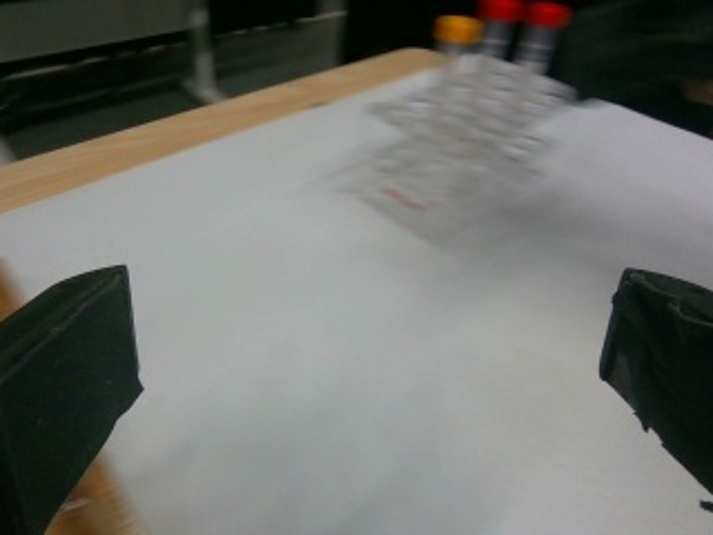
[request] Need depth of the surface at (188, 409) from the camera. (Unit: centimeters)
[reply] Approximately 22.9 cm.
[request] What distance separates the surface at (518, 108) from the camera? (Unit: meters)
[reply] Its depth is about 0.357 m.
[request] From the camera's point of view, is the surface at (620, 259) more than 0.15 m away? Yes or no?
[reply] yes
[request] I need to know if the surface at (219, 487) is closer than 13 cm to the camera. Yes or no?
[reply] no
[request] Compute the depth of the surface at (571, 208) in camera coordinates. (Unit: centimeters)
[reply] The camera is 39.6 cm from the surface at (571, 208).
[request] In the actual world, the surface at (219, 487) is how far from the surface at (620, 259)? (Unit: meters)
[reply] Somewhere around 0.304 m.
